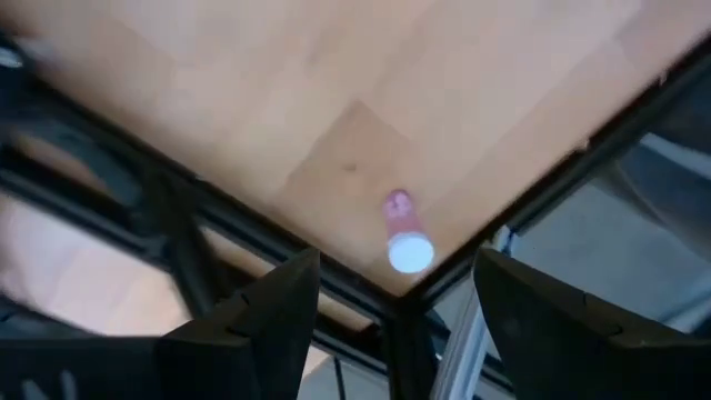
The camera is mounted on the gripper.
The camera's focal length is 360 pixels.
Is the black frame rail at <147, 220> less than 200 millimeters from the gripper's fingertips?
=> yes
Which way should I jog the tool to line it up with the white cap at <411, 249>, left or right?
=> right
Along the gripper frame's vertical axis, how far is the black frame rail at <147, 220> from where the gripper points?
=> down: 25 millimeters
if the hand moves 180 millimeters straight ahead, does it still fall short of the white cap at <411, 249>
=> no
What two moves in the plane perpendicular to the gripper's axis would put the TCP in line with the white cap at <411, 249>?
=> right: 22 millimeters / down: 45 millimeters
